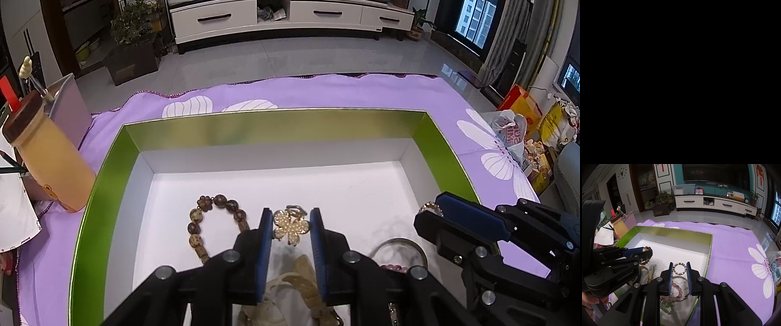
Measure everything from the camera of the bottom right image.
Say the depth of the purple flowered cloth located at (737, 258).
roughly 18.5 cm
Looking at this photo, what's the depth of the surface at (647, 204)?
roughly 262.9 cm
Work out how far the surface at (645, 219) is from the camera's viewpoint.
roughly 164.7 cm
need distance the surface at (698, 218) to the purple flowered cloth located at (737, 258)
roughly 128.8 cm
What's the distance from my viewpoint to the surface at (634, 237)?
roughly 26.7 cm
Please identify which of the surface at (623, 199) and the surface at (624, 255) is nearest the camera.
the surface at (624, 255)
